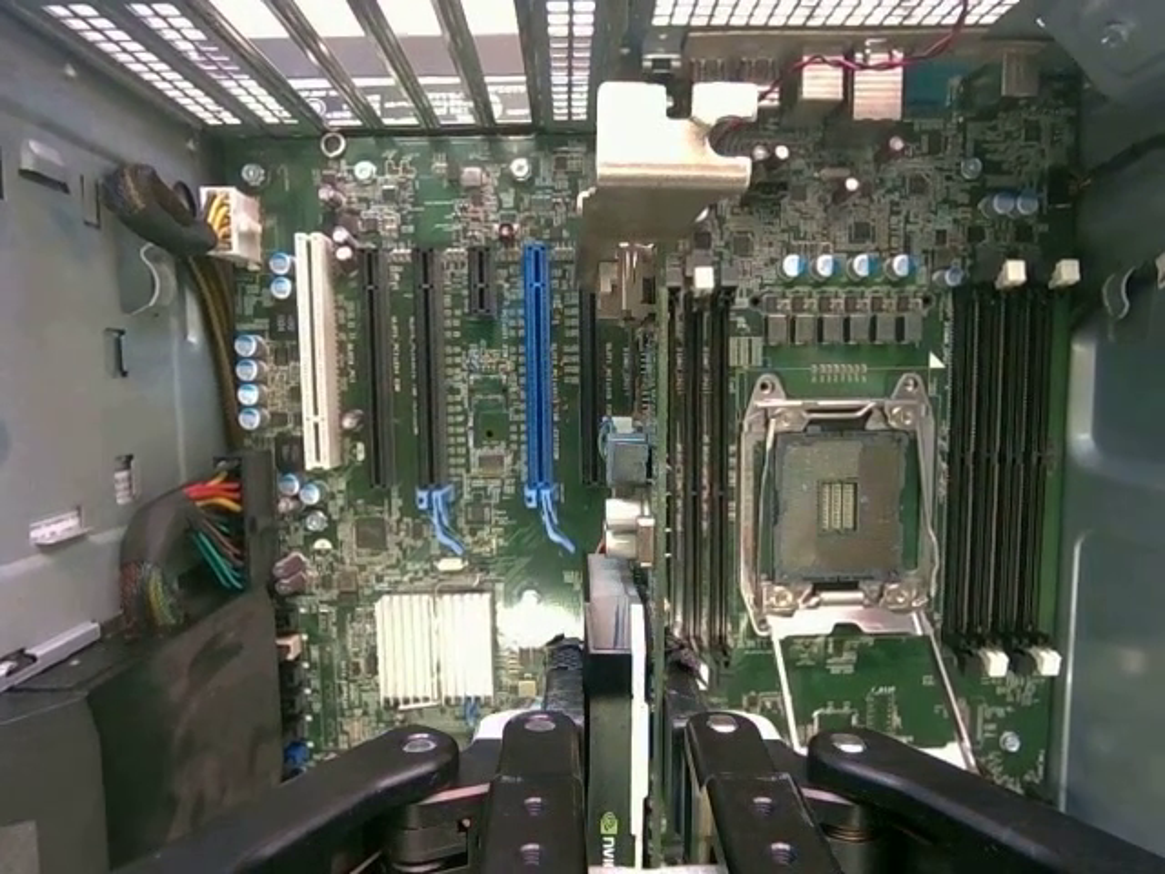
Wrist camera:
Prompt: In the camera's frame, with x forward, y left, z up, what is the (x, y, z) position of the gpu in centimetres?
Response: [13.6, -0.7, -3.7]

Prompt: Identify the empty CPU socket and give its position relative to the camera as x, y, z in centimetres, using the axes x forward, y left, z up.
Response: [28.0, -10.1, -2.2]

